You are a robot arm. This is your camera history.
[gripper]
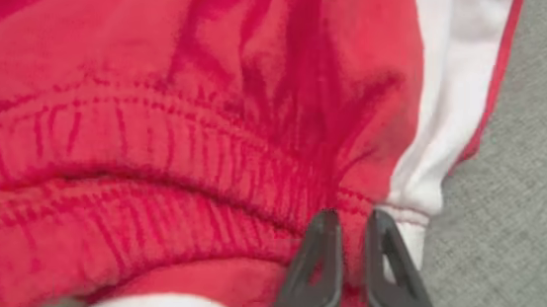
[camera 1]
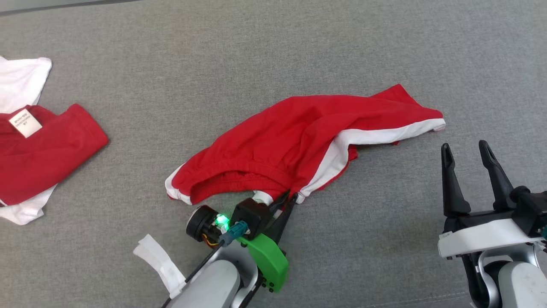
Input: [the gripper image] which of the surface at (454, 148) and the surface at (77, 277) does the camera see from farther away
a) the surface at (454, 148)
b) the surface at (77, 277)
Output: a) the surface at (454, 148)
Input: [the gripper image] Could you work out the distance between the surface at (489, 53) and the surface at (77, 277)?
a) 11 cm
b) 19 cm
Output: a) 11 cm
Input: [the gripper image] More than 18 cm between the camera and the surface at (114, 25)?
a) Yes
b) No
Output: b) No
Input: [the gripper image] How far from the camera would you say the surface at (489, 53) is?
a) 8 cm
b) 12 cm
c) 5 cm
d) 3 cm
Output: b) 12 cm
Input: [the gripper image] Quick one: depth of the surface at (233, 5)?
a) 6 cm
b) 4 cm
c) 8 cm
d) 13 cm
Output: d) 13 cm
